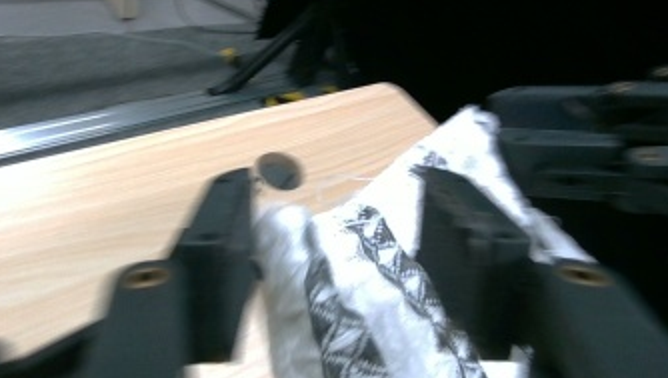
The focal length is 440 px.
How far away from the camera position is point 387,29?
1.283m

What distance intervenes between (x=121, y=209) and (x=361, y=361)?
30.3 centimetres

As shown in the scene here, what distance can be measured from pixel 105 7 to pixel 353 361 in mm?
1746

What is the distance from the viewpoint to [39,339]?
26.1 centimetres

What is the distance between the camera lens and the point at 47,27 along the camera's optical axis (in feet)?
4.251

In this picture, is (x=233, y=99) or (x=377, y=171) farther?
(x=233, y=99)

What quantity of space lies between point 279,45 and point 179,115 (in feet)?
1.270

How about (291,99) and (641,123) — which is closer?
(641,123)

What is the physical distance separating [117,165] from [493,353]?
14.05 inches

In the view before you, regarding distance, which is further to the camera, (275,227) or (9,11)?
(9,11)

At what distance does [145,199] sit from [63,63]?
1.172m

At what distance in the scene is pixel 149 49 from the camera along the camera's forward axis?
141.5 centimetres

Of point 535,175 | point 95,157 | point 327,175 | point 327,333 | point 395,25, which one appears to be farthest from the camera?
point 395,25

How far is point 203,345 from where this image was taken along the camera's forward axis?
7.4cm

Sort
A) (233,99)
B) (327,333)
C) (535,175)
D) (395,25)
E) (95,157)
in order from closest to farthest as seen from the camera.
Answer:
(327,333) < (535,175) < (95,157) < (395,25) < (233,99)

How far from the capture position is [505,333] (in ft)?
0.255

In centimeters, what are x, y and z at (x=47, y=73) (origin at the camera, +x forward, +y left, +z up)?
(119.0, 83.6, 33.7)

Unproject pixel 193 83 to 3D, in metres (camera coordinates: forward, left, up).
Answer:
(1.395, 0.468, 0.351)

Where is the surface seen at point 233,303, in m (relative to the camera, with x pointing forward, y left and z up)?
(0.076, 0.018, -0.020)

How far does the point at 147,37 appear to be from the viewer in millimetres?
1444

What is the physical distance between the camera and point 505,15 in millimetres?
1029

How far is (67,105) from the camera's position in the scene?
1157mm

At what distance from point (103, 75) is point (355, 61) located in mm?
793
